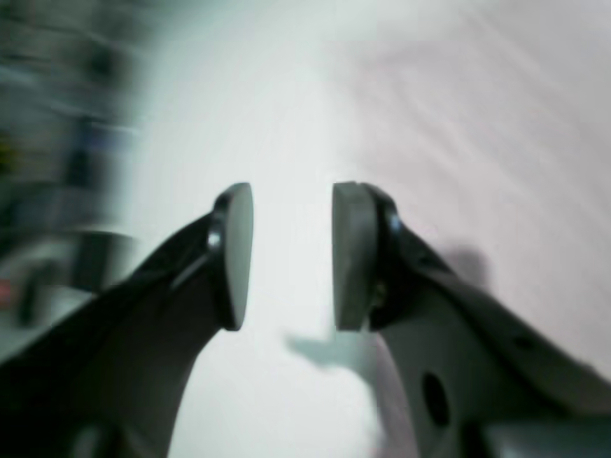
**The spot located at (x=524, y=127) is how far from the camera? Measure in m. A rough figure will do.**
0.21m.

**If I drew a straight line from the spot located at (x=524, y=127) to the point at (x=510, y=99), how long would it be? Measure in m. A rough figure will do.**
0.02m.

**Which is at less depth: the point at (x=241, y=161) or the point at (x=322, y=261)?**
The point at (x=322, y=261).

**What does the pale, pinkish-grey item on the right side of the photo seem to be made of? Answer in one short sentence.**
It seems to be made of soft fabric.

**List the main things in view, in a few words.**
Black gripper fingers, white surface, pale cloth, blurry dark clutter

**Need depth of the point at (x=427, y=377) from the camera. Measure in m. A rough figure will do.**
0.08m.

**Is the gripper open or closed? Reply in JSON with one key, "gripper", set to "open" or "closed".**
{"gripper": "open"}

